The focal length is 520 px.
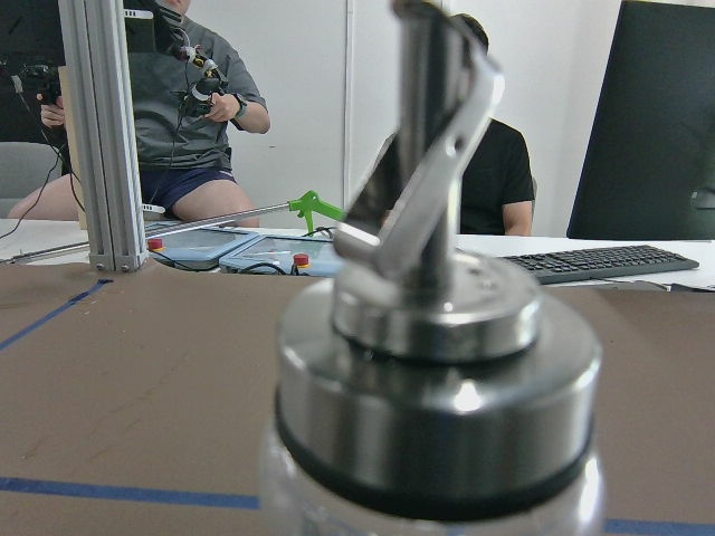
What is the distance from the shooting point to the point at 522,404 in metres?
0.177

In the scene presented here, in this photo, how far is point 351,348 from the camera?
0.617 ft

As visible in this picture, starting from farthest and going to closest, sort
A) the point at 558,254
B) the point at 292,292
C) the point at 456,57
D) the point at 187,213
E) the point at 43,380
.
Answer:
the point at 187,213 → the point at 558,254 → the point at 292,292 → the point at 43,380 → the point at 456,57

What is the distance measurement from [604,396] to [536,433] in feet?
0.879

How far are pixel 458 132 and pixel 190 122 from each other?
1.616 metres

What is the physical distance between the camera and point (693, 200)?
75.0 cm

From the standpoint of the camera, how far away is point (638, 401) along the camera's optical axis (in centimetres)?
40.6

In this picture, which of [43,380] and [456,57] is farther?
[43,380]

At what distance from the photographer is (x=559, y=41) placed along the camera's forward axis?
7.648ft

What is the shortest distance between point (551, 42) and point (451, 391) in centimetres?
254.9

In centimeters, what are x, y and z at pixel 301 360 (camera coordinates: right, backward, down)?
(-2.1, -18.8, 3.4)

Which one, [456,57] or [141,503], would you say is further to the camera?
[141,503]

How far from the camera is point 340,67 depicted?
2411mm

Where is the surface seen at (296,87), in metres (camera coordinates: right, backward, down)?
(-0.294, -2.441, -0.845)

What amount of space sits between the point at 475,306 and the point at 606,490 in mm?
208

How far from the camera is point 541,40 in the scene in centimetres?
233.3

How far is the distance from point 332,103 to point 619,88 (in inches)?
75.67

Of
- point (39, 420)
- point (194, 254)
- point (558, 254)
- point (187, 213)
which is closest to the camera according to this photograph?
point (39, 420)

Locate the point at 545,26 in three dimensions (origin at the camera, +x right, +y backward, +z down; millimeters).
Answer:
(839, -2316, -1079)

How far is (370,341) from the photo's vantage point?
18.0 centimetres

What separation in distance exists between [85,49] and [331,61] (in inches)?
77.18

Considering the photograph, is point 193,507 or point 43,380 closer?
point 193,507

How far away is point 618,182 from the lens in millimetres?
723
